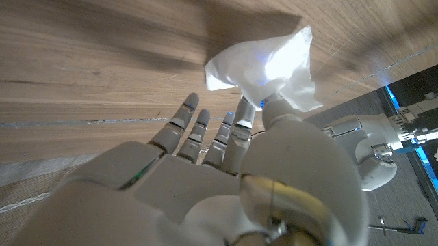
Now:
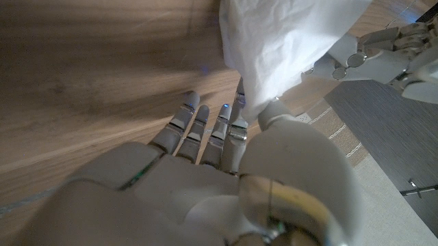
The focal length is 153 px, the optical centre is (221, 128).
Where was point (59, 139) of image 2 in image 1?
[81, 96]
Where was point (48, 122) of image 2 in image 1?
[82, 86]
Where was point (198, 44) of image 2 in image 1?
[181, 69]
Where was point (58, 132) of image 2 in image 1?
[83, 93]
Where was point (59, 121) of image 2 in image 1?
[88, 87]
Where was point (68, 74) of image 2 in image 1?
[106, 67]
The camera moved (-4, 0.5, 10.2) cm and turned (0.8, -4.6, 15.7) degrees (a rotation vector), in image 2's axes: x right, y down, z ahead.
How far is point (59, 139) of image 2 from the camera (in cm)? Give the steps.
In image 1: (81, 96)
Lens distortion: small
Without the rotation = (81, 96) rotated by (-0.8, 4.6, -15.7) degrees = (99, 135)
Parallax in x = 99 − 59 = 40 px
Pixels from centre = 99 − 221 = -122 px
Depth = (focal length × move right − pixels from centre × move ahead) ÷ parallax = (153 × (-4) − (-122) × 10.2) ÷ 40 = (-612 − (-1244.4)) ÷ 40 = 632.4 ÷ 40 = 15.8 cm
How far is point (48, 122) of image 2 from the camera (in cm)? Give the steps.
In image 1: (82, 86)
Lens distortion: small
Without the rotation = (82, 86) rotated by (-0.8, 4.6, -15.7) degrees = (98, 126)
Parallax in x = 98 − 48 = 50 px
Pixels from centre = 98 − 221 = -123 px
Depth = (focal length × move right − pixels from centre × move ahead) ÷ parallax = (153 × (-4) − (-123) × 10.2) ÷ 50 = (-612 − (-1254.6)) ÷ 50 = 642.6 ÷ 50 = 12.9 cm
